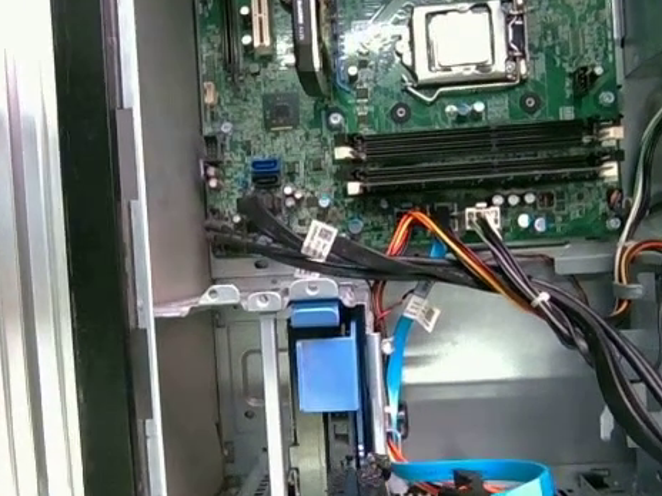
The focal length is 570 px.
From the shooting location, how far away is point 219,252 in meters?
0.340

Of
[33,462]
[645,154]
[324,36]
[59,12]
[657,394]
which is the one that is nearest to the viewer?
[59,12]

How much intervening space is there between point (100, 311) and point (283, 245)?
11.4 cm

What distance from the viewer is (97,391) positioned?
18.7 centimetres

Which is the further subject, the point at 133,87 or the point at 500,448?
the point at 500,448

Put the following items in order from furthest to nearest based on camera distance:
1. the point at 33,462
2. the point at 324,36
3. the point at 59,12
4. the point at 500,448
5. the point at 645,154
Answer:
the point at 33,462 → the point at 500,448 → the point at 645,154 → the point at 324,36 → the point at 59,12

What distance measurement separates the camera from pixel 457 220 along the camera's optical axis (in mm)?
326

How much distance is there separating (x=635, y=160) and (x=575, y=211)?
0.047 metres

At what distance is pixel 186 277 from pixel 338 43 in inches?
6.45

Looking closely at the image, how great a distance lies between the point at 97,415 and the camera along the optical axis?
187 mm

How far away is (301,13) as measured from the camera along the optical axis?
0.899ft

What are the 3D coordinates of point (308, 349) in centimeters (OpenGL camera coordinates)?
(-0.8, -3.6, -19.9)

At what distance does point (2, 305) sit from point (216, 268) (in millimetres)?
156

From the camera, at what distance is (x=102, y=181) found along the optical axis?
189 mm

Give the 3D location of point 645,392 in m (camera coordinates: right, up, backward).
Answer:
(0.147, -0.068, -0.261)

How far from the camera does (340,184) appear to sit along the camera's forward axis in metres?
0.339

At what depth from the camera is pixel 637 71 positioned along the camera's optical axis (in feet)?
1.083

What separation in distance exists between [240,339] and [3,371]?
0.168 metres

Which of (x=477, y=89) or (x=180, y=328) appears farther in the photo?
(x=477, y=89)

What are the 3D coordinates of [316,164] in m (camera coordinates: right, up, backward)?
(-0.009, 0.049, -0.339)

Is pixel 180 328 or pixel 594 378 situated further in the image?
pixel 594 378

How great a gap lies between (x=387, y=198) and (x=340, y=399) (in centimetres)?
16.3

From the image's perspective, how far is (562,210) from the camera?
33.0 centimetres
